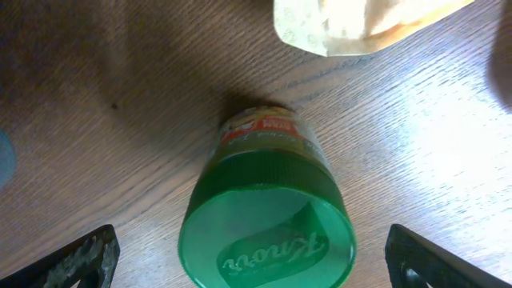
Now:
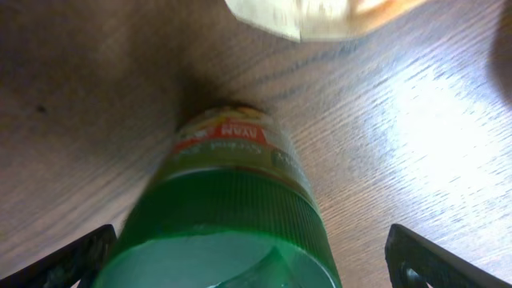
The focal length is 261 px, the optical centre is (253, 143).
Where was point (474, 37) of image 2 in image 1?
[473, 50]
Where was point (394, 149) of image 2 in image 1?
[404, 145]
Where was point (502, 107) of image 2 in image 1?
[501, 110]
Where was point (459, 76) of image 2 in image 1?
[461, 83]
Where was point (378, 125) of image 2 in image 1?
[389, 123]
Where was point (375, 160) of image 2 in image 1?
[387, 154]
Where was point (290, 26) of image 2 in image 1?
[319, 47]
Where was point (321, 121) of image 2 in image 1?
[340, 119]
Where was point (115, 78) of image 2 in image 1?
[174, 82]
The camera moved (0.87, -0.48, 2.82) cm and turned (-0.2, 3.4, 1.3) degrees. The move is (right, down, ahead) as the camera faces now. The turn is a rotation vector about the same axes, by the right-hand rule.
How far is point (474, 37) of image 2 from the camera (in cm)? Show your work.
Match in image 1: (473, 50)
Lens distortion: small
With the camera's turn undone = (473, 50) rotated by (0.2, -3.4, -1.3) degrees = (446, 49)
Parallax in x = 446 − 474 = -28 px
Pixels from centre = 446 − 253 = 193 px
Depth = (focal length × move right − pixels from centre × move ahead) ÷ parallax = (261 × 0.87 − 193 × 2.82) ÷ (-28) = (227.07 − 544.26) ÷ (-28) = -317.19 ÷ (-28) = 11.3 cm
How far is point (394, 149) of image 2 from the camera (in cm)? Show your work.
Match in image 1: (404, 145)
Lens distortion: small
With the camera's turn undone = (404, 145) rotated by (0.2, -3.4, -1.3) degrees = (384, 141)
Parallax in x = 384 − 394 = -10 px
Pixels from centre = 384 − 253 = 131 px
Depth = (focal length × move right − pixels from centre × move ahead) ÷ parallax = (261 × 0.87 − 131 × 2.82) ÷ (-10) = (227.07 − 369.42) ÷ (-10) = -142.35 ÷ (-10) = 14.2 cm
